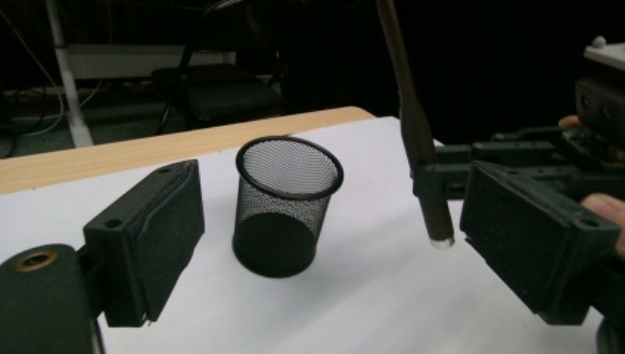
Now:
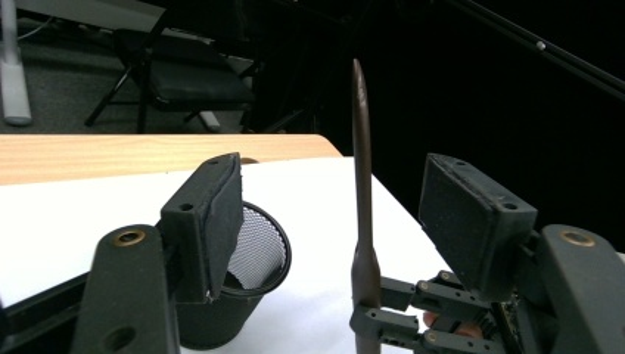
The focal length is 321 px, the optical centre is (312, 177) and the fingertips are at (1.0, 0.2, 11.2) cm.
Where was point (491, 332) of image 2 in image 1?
[561, 164]
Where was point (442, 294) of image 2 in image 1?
[500, 147]
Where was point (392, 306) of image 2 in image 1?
[451, 163]
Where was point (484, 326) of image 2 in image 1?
[551, 163]
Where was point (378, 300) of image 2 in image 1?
[435, 160]
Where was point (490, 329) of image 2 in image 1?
[559, 163]
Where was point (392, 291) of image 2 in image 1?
[448, 154]
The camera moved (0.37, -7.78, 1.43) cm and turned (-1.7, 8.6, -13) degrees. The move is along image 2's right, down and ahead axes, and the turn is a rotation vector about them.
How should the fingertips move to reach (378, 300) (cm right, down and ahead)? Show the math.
Same point in image 1: (435, 160)
Lens distortion: small
With the camera's turn undone = (435, 160) rotated by (1.7, -8.6, 13) degrees = (384, 173)
Shift in y = 173 - 300 = -127 px
Pixels from centre = 173 - 177 = -4 px
Depth = (focal length * move down - pixels from centre * move ahead) / shift = (321 * (-7.78) - (-4) * 1.43) / (-127) = (-2497.38 - (-5.72)) / (-127) = -2491.66 / (-127) = 19.6 cm
Right of the camera = (x - centre x) * depth / focal length = (378 - 312) * 19.6 / 321 = 4.0 cm
Down from the camera = (y - centre y) * depth / focal length = (300 - 177) * 19.6 / 321 = 7.5 cm
Offset = (right, down, depth) - fingertips = (4.0, 7.5, 19.6) - (1.0, 0.2, 11.2) = (3.0, 7.3, 8.4) cm
Is that point where the fingertips would close? no
